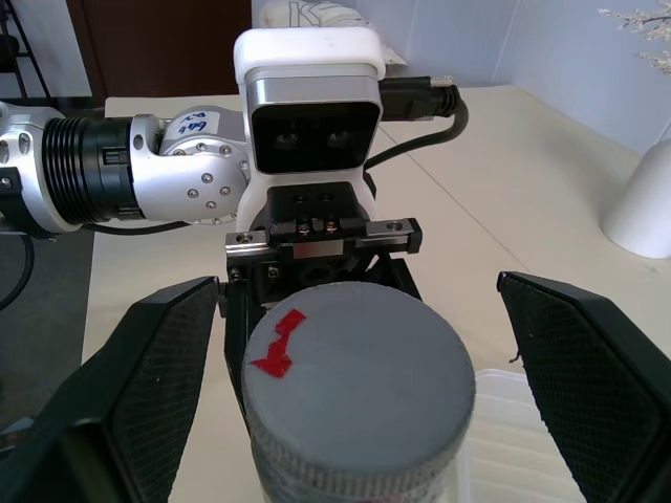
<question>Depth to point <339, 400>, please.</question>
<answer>roughly 6.9 cm</answer>
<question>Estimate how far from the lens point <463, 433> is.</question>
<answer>roughly 7.5 cm</answer>
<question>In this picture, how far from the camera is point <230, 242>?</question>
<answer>roughly 14.5 cm</answer>
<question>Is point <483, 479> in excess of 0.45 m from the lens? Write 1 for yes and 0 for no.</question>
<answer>0</answer>
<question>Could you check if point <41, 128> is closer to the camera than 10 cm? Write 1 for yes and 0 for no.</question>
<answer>0</answer>
